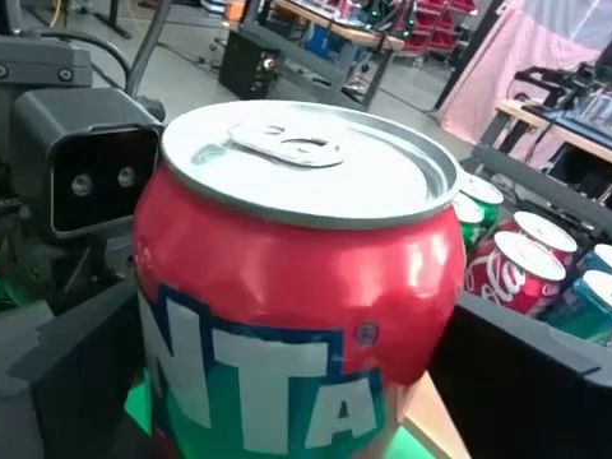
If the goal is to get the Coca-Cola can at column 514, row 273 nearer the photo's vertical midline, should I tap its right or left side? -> right
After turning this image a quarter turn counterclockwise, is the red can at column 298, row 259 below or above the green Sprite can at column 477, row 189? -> below
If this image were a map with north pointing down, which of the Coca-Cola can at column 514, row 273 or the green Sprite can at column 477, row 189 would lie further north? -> the Coca-Cola can
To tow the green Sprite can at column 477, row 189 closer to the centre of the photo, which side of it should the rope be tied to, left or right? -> left
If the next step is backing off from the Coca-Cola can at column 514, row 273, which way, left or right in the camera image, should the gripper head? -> left
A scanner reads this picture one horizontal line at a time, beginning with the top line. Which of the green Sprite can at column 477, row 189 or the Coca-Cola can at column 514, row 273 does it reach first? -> the green Sprite can
